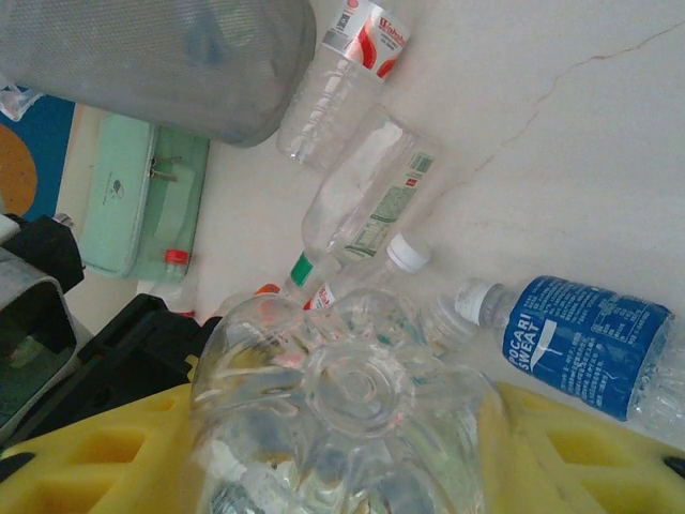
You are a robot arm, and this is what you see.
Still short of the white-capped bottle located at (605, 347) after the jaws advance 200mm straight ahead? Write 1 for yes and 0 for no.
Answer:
0
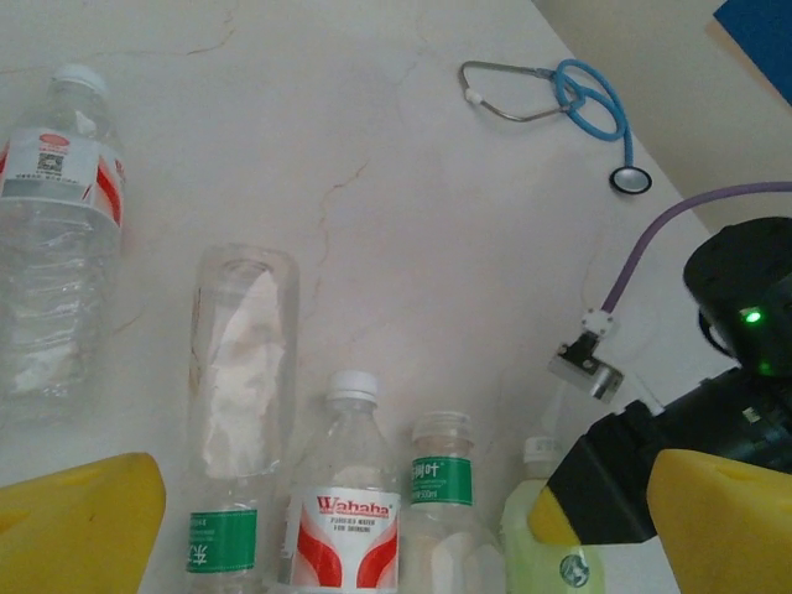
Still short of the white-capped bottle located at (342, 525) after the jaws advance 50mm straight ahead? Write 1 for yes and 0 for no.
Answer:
1
